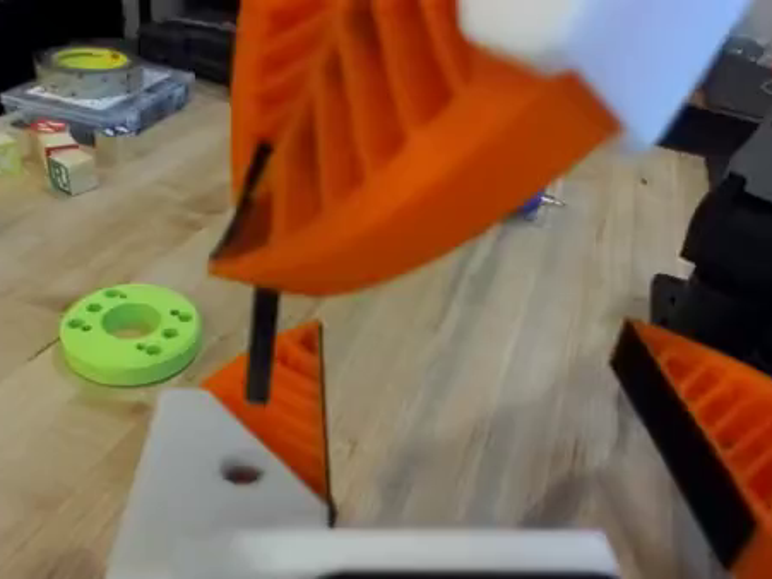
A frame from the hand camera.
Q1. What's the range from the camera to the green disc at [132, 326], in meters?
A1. Approx. 0.429 m.

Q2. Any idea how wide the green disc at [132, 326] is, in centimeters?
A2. Approx. 8.5 cm.

